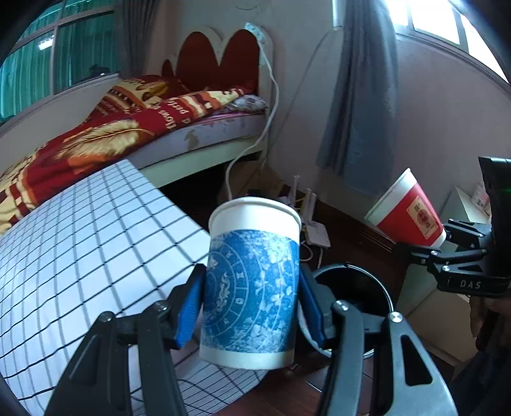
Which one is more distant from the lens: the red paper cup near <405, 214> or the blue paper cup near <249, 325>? The red paper cup.
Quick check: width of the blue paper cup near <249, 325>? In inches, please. About 1.8in.
